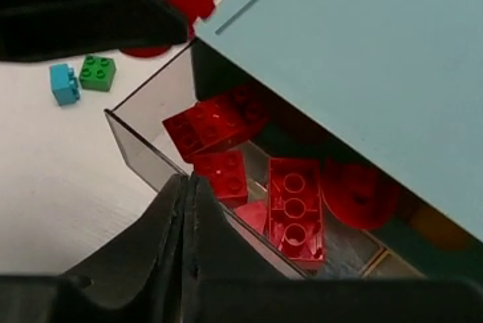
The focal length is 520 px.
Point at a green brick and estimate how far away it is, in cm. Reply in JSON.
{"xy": [97, 69], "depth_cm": 56.5}
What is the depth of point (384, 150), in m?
0.271
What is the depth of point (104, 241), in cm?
48.8
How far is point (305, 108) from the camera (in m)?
0.286
